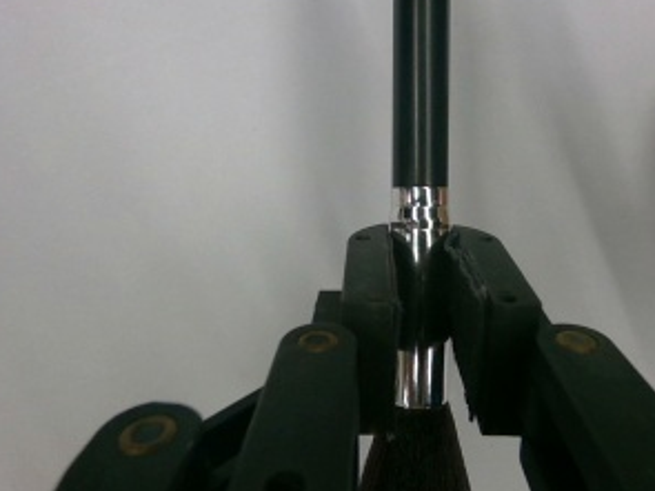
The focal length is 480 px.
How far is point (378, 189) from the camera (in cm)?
15.2
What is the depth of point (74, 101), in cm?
14.1
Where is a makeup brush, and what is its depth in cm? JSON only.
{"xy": [414, 472], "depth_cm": 8.2}
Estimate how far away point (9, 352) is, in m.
0.144
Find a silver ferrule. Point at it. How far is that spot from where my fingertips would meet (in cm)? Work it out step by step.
Where the fingertips would meet: at (416, 274), depth ≈ 11.2 cm
Silver ferrule: at (420, 203), depth ≈ 8.7 cm
Forward = object depth - fingertip depth = 8.7 - 11.2 = -2.5 cm
Right of the fingertips ≈ -0.1 cm
Down from the fingertips ≈ -1.5 cm
Straight-line distance = √(forward² + right² + down²) = √((-2.5)² + (-0.1)² + (-1.5)²) = 2.9 cm
